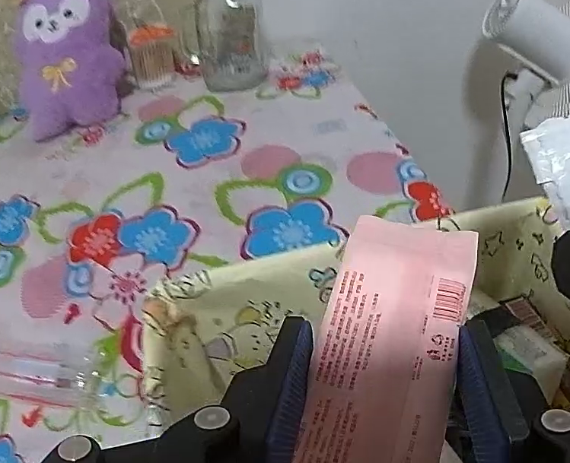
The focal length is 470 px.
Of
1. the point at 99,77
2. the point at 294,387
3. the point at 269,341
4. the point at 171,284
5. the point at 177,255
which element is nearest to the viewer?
the point at 294,387

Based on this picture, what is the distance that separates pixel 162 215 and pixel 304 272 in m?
0.217

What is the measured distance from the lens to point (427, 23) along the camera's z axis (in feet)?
2.207

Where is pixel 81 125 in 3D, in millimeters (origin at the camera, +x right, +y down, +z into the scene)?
(-247, -120, 514)

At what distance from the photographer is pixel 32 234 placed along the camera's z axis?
383mm

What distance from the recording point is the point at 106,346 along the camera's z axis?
0.955ft

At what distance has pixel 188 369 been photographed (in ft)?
0.629

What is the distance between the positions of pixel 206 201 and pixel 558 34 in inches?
20.51

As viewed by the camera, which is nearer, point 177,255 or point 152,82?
point 177,255

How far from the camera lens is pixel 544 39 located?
0.532 meters

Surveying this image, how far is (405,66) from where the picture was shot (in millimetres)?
716

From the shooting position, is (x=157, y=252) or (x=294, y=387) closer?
(x=294, y=387)

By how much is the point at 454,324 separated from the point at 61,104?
513 millimetres

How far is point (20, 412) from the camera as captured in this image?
0.257m

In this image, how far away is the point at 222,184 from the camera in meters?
0.404

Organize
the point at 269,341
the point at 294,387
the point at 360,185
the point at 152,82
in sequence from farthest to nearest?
the point at 152,82, the point at 360,185, the point at 269,341, the point at 294,387

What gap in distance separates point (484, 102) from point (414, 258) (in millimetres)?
786

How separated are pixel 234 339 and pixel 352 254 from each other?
0.101 meters

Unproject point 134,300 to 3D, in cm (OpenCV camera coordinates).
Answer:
(-10.7, 4.8, 31.7)

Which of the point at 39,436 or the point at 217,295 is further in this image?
the point at 39,436

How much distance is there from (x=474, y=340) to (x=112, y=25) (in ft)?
1.907

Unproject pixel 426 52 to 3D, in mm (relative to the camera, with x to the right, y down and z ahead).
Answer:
(225, -296, 707)

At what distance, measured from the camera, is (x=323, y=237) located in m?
0.344
